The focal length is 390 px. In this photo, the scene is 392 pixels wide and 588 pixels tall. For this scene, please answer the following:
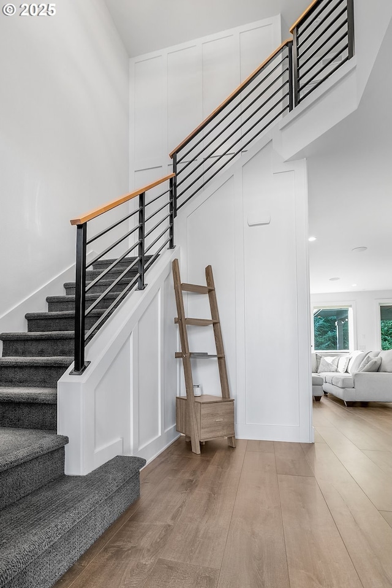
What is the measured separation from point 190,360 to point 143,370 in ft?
2.31

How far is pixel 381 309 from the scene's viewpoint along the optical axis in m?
9.91

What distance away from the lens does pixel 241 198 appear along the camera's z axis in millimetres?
3482

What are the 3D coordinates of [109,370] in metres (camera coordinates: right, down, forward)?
(-0.47, 0.41, 2.11)

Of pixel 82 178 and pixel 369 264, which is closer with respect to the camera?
pixel 82 178

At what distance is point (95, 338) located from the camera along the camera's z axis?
2170 millimetres

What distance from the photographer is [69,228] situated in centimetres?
356

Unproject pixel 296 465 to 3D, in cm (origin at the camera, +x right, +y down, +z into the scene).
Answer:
(65, 112, 253)

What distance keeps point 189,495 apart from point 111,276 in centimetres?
194

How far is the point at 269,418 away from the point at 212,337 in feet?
2.71

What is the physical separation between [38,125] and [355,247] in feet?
15.5

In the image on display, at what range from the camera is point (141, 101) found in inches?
195

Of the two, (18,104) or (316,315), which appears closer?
(18,104)

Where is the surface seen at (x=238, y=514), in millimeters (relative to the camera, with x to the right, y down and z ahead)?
(197, 1022, 1797)

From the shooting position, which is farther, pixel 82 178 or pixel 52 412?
pixel 82 178

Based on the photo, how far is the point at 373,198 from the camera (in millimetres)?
4090

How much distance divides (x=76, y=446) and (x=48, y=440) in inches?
6.2

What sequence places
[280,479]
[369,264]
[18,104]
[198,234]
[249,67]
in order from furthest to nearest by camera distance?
[369,264] > [249,67] > [198,234] > [18,104] > [280,479]

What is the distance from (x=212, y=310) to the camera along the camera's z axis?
3354mm

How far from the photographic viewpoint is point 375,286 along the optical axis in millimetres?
9375

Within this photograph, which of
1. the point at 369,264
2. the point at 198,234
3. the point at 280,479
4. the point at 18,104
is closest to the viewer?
the point at 280,479

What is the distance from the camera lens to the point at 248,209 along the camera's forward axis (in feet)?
11.3

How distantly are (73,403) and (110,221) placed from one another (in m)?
2.91
